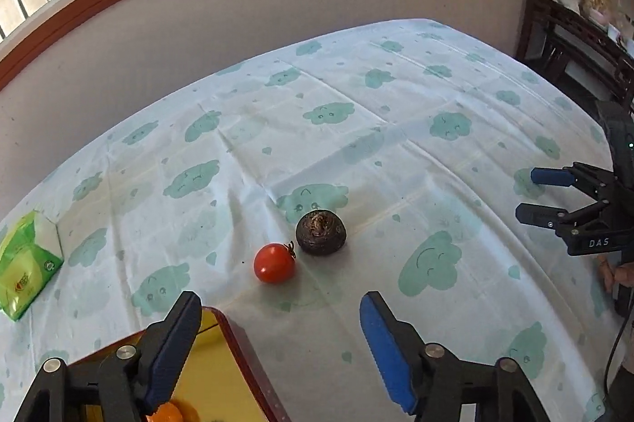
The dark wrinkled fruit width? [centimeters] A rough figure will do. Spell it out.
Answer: four centimetres
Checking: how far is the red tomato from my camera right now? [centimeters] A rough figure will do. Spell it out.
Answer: twenty centimetres
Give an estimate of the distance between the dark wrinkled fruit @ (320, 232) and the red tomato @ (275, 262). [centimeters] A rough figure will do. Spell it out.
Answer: four centimetres
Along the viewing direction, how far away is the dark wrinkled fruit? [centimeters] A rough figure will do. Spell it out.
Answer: twenty-one centimetres
